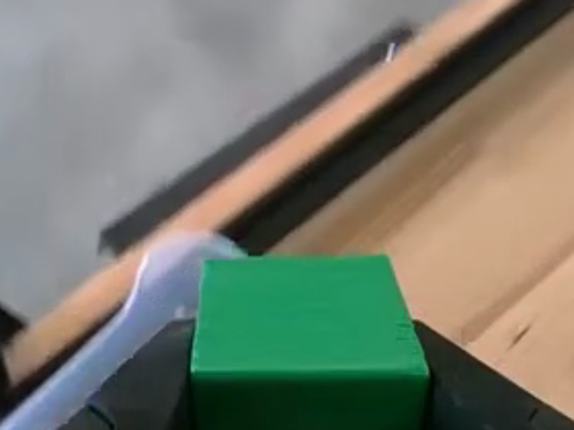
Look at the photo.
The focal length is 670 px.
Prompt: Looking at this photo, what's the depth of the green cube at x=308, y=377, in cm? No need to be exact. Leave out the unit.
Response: 8

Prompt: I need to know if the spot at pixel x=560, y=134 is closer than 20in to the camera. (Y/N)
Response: Y

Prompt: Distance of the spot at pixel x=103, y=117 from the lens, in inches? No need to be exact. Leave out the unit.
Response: 56

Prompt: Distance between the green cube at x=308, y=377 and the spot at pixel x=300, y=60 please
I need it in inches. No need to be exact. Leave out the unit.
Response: 56

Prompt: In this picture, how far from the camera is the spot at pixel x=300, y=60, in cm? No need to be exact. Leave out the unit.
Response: 145

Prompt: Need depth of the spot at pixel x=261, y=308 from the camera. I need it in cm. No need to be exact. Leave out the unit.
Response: 10

